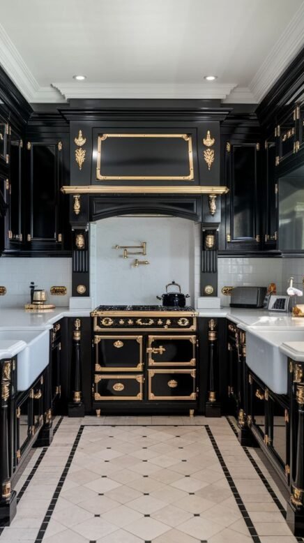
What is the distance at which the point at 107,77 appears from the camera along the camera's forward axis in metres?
4.13

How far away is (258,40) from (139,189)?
1.44 m

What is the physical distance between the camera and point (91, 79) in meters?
4.17

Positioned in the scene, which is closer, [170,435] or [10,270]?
[170,435]

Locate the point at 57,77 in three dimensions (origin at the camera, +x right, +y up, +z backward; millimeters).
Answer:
(-767, 1566, -4144)

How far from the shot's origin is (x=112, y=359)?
4317mm

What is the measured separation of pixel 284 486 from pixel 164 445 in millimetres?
1175

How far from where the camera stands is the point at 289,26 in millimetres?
3233

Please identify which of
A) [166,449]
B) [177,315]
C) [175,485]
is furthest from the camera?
[177,315]

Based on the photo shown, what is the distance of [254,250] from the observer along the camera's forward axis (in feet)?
15.0

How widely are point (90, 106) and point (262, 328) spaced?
2.42 metres

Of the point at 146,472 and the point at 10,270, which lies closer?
the point at 146,472

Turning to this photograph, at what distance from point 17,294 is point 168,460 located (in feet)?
7.34

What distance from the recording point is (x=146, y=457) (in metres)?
3.37

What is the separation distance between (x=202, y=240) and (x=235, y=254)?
0.36 m

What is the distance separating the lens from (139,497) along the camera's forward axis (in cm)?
277

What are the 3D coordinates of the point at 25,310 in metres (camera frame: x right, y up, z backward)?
(-1.10, -0.34, -4.38)

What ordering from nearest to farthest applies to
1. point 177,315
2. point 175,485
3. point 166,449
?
point 175,485
point 166,449
point 177,315

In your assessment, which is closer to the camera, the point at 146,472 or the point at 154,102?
the point at 146,472

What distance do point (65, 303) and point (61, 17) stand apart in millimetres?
2482

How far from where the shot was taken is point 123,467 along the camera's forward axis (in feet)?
10.5

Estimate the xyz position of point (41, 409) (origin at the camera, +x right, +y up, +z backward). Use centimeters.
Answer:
(-75, -93, -337)

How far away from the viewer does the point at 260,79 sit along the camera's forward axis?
409cm
